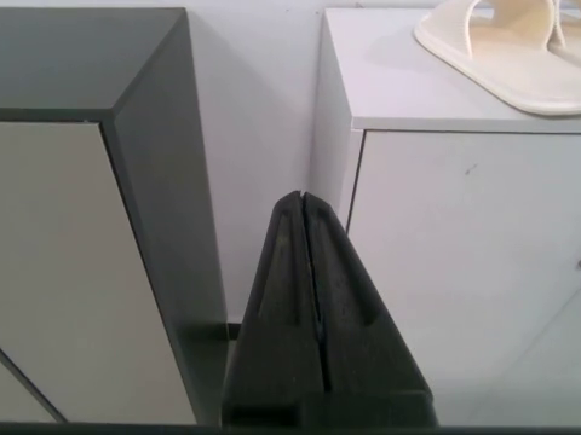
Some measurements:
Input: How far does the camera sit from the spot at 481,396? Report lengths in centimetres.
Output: 53.3
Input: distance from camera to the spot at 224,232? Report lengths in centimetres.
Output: 72.8
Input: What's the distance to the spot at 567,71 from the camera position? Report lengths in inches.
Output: 11.5
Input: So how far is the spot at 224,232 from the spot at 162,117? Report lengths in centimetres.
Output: 36.3
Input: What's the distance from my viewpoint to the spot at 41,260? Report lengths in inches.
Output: 14.0
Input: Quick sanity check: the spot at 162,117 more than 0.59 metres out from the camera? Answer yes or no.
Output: No
